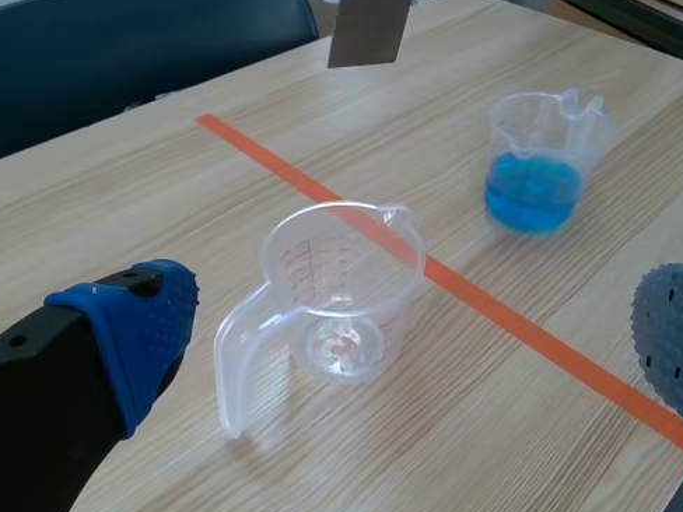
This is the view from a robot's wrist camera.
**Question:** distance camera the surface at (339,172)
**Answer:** 52.7 centimeters

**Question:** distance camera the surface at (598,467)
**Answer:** 30.6 centimeters

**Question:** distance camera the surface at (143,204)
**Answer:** 49.3 centimeters

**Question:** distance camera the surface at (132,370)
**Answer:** 9.3 centimeters

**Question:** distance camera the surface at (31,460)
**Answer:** 7.1 centimeters

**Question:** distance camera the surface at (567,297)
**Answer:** 40.5 centimeters

